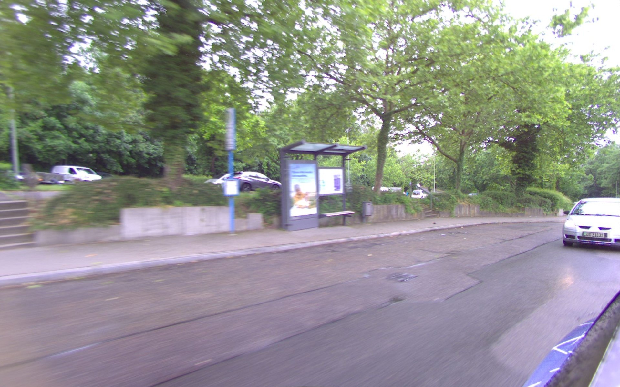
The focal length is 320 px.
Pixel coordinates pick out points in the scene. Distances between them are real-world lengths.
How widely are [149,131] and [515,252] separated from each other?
34.4 ft

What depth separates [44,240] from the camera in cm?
684

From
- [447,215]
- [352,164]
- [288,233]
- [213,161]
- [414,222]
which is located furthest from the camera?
[352,164]

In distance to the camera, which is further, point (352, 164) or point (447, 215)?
point (352, 164)

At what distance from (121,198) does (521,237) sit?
13352 millimetres

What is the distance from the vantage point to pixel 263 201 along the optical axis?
11346 mm

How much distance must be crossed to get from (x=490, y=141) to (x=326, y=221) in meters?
24.0

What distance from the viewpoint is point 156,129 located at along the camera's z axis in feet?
29.5

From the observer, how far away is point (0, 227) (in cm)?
681

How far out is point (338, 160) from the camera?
62453mm

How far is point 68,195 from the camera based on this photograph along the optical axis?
7696 millimetres

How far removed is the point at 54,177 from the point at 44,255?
2500cm

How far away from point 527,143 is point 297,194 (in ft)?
73.5

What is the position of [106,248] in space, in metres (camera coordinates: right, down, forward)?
(-4.30, 1.22, 6.90)

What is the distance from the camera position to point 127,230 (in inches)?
310

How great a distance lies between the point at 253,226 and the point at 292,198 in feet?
5.17

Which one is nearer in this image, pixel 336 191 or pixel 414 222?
pixel 336 191

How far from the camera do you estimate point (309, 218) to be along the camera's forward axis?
36.8ft

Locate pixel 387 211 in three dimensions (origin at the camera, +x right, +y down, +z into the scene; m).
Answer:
(3.82, 0.99, 14.97)

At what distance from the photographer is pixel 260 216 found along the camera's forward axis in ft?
34.0

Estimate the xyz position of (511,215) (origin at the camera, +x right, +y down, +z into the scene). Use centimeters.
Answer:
(1417, 174, 2211)

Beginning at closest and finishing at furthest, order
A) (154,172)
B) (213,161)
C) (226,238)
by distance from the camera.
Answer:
(226,238) < (213,161) < (154,172)

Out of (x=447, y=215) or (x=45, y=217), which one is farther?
(x=447, y=215)
